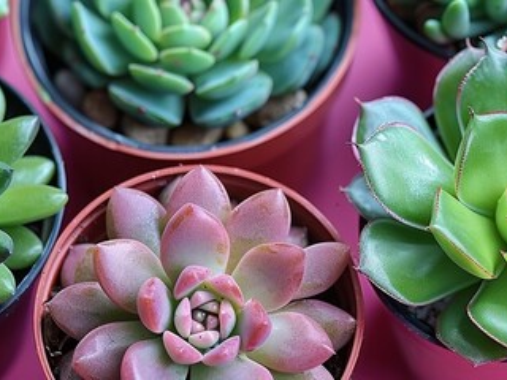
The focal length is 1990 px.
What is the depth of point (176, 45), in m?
0.621
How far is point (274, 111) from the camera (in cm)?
65.2
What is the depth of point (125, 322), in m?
0.550
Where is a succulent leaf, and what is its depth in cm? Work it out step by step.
Location: (409, 263)
Edge pixels: (360, 238), (461, 288)
Apparent span = √((461 - 360)² + (288 - 238)²) = 113 px
Physical span ≈ 3.2 cm
Distance = focal length × physical span / apparent span = 1990 × 3.2 / 113 = 56.4 cm
